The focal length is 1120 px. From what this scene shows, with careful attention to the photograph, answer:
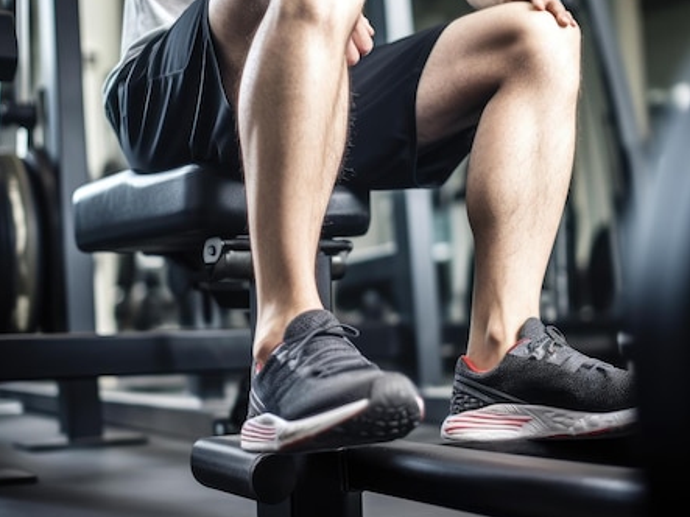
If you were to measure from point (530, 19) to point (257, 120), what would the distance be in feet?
1.19

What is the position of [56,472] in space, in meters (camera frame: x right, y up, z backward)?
(-0.56, -0.41, -2.15)

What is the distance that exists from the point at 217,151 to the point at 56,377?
2.88ft

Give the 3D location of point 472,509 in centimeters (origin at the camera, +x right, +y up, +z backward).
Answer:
(12, -23, -102)

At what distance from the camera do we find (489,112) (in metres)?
1.30

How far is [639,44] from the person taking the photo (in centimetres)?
847

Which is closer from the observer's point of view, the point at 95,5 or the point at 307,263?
the point at 307,263

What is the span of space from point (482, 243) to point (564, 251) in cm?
231

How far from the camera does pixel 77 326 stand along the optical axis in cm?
255

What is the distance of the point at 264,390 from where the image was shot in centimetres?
111

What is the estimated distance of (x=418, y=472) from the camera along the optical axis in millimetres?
1085

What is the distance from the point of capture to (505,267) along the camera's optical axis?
1.24 m

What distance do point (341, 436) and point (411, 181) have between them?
0.54 meters

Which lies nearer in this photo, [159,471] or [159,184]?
[159,184]

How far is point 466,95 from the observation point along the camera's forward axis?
1.35 metres

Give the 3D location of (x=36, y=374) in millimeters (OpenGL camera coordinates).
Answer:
(-566, -213, -2041)

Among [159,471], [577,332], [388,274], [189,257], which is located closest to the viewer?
[189,257]

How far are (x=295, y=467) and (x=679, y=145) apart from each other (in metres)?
0.76

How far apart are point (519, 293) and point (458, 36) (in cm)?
33

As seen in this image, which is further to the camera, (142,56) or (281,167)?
(142,56)

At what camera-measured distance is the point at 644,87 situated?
29.2 feet

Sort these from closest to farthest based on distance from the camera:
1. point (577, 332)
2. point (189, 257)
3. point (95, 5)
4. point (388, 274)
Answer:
point (189, 257) → point (388, 274) → point (577, 332) → point (95, 5)

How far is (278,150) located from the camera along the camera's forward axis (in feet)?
3.70
